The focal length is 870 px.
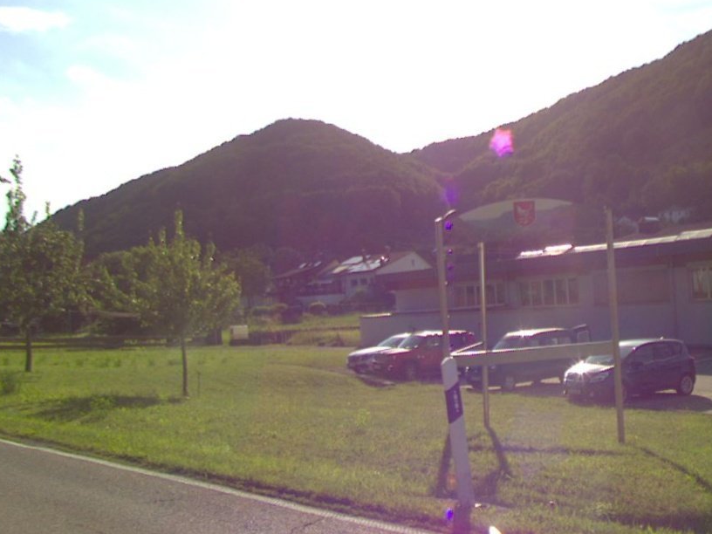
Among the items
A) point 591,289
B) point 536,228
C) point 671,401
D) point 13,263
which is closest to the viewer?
point 536,228

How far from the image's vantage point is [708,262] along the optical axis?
123ft

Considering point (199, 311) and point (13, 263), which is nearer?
point (199, 311)

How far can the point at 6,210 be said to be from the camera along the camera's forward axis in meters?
30.4

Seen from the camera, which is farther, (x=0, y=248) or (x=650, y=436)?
(x=0, y=248)

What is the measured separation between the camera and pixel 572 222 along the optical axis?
1290cm

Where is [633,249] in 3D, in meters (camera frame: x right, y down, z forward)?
(13.14, -0.79, 39.92)

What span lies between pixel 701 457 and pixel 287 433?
5929mm

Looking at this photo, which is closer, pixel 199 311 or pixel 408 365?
pixel 199 311

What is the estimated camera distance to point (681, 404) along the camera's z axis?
73.3 feet

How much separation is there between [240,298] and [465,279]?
31385 mm

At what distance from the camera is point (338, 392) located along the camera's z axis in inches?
1108

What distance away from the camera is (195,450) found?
10639 mm

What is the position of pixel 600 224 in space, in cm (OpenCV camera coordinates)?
(372, -62, 1289)

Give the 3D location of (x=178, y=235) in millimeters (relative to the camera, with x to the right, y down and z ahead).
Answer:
(-4423, -773, 22713)

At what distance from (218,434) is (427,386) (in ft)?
51.7

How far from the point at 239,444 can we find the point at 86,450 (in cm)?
248

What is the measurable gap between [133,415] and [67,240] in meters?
15.0

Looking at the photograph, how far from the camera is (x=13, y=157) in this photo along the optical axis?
31256mm

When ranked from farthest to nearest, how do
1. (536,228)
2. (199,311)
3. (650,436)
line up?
(199,311)
(650,436)
(536,228)

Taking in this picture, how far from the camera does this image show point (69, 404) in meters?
18.5

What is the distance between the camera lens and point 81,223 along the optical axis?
101ft

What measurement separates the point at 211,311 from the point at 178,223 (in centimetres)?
242
